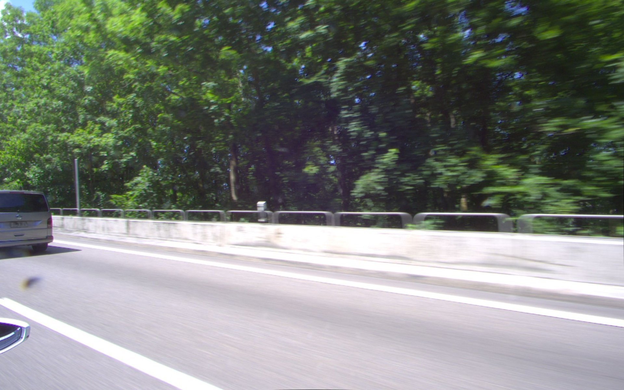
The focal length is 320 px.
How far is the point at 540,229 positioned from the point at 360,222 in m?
8.35

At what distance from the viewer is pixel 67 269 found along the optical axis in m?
7.65

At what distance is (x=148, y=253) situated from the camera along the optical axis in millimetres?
9916

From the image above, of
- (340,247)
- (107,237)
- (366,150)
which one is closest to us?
(340,247)

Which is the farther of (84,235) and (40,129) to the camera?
(40,129)

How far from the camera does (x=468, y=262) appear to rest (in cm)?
637

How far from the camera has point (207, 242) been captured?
10.7 metres

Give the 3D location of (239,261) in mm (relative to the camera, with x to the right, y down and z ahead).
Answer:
(-2003, 1586, 8703)

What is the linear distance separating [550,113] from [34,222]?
1594 centimetres

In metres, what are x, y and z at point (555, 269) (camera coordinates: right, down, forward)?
(4.32, 1.17, 5.66)

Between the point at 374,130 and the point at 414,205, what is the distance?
674 inches

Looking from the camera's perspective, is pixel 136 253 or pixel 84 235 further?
pixel 84 235

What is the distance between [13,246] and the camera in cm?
904

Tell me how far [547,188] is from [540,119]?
2.11m

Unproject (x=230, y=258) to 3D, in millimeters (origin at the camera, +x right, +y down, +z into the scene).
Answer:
(-2320, 1571, 9013)

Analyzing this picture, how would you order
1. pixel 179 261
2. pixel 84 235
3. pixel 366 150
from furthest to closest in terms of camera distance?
1. pixel 84 235
2. pixel 366 150
3. pixel 179 261

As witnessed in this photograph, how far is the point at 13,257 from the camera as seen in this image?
9.47 meters

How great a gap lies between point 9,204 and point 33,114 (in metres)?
22.1

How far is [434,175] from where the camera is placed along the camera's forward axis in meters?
11.3

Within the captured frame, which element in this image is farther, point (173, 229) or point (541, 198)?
point (173, 229)

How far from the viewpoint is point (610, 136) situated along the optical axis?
8.56 m

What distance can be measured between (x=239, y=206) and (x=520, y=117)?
588 inches

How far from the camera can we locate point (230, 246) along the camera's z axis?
33.0ft
